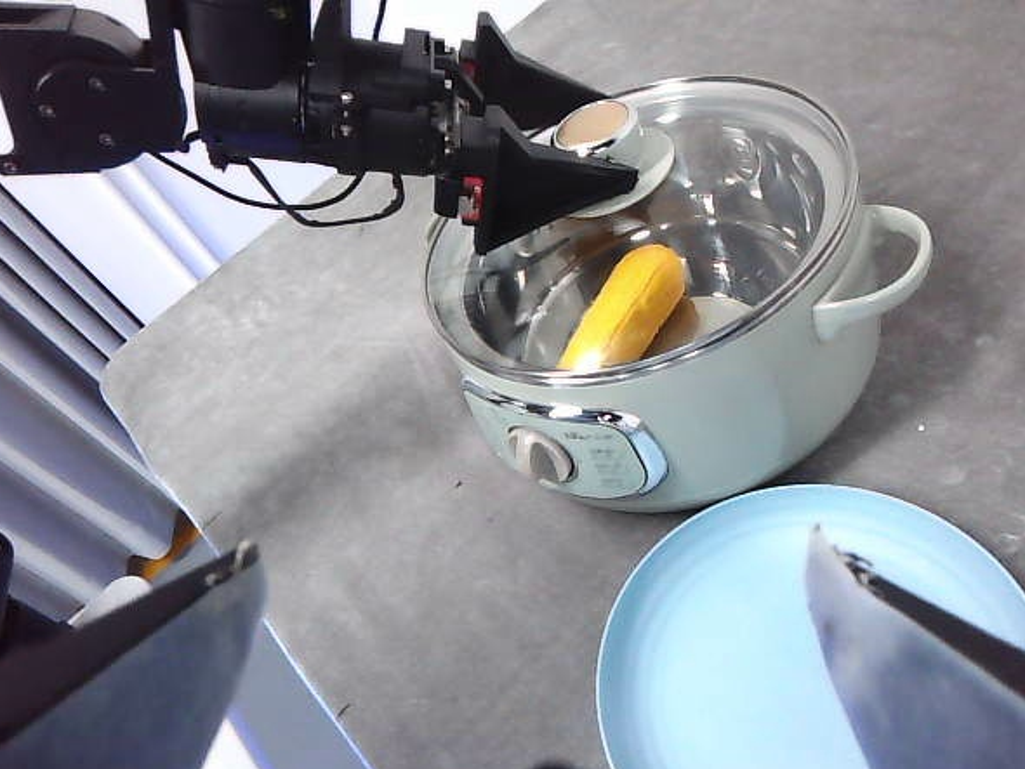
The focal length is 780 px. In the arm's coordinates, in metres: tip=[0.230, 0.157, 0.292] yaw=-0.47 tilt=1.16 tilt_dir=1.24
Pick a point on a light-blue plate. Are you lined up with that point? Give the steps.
Light-blue plate: pixel (727, 736)
Where the gripper would land if it went straight down: below the picture
Offset right in the picture ≈ 0.008 m
Offset up in the picture ≈ 0.074 m
Picture right, in the arm's axes = (cos(yaw), sin(yaw)) = (cos(-0.47), sin(-0.47)) = (0.892, -0.453)
Picture up, in the arm's axes = (-sin(yaw), cos(yaw)) = (0.453, 0.892)
Move = offset right · picture right + offset up · picture up = 0.008 · (0.892, -0.453) + 0.074 · (0.453, 0.892) = (0.041, 0.062) m
Target = tip + move = (0.230, 0.157) + (0.041, 0.062) = (0.271, 0.219) m
Distance to move = √(0.041² + 0.062²) = 0.074 m
Lined up (within 0.02 m)? 0.074 ≥ 0.02, so no
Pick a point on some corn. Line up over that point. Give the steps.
Corn: pixel (645, 285)
Where the gripper would land if it went straight down: below the picture
Offset right in the picture ≈ 0.009 m
Offset up in the picture ≈ 0.303 m
Picture right, in the arm's axes = (cos(yaw), sin(yaw)) = (cos(-0.47), sin(-0.47)) = (0.892, -0.453)
Picture up, in the arm's axes = (-sin(yaw), cos(yaw)) = (0.453, 0.892)
Move = offset right · picture right + offset up · picture up = 0.009 · (0.892, -0.453) + 0.303 · (0.453, 0.892) = (0.145, 0.266) m
Target = tip + move = (0.230, 0.157) + (0.145, 0.266) = (0.375, 0.423) m
Distance to move = √(0.145² + 0.266²) = 0.303 m
Lined up to begin with (within 0.02 m)? 0.303 ≥ 0.02, so no
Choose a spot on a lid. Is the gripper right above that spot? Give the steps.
Lid: pixel (754, 200)
Where the gripper would land if it went straight down: below the picture
Offset right in the picture ≈ 0.081 m
Offset up in the picture ≈ 0.348 m
Picture right, in the arm's axes = (cos(yaw), sin(yaw)) = (cos(-0.47), sin(-0.47)) = (0.892, -0.453)
Picture up, in the arm's axes = (-sin(yaw), cos(yaw)) = (0.453, 0.892)
Move = offset right · picture right + offset up · picture up = 0.081 · (0.892, -0.453) + 0.348 · (0.453, 0.892) = (0.230, 0.274) m
Target = tip + move = (0.230, 0.157) + (0.230, 0.274) = (0.460, 0.431) m
Distance to move = √(0.230² + 0.274²) = 0.358 m
Lined up (within 0.02 m)? 0.358 ≥ 0.02, so no
